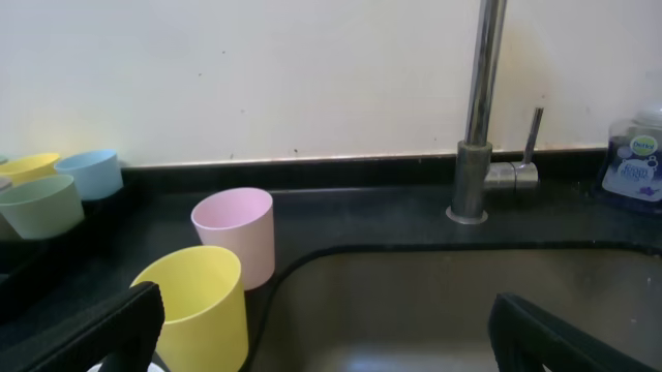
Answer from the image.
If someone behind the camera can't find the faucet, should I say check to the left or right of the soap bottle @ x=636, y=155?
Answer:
left
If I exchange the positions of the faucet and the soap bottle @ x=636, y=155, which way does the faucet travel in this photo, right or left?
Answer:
right
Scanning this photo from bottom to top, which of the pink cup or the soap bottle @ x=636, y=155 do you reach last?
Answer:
the soap bottle
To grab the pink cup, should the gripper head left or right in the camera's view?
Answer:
left
